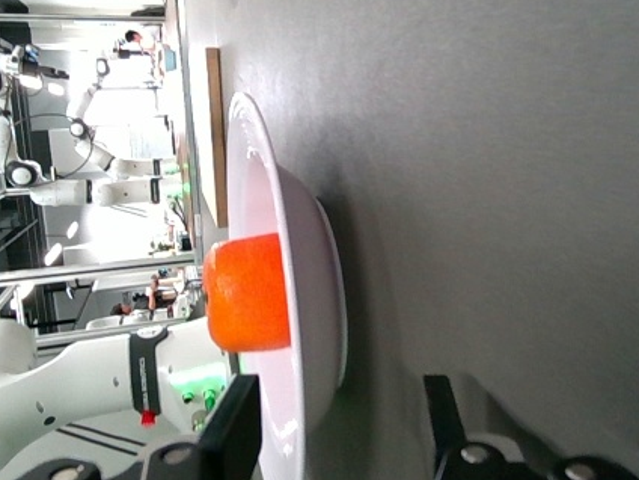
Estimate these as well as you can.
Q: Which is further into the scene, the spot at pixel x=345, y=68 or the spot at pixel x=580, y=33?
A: the spot at pixel x=345, y=68
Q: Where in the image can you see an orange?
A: x=247, y=292
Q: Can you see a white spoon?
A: no
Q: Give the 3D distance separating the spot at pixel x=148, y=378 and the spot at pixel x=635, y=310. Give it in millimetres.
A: 859mm
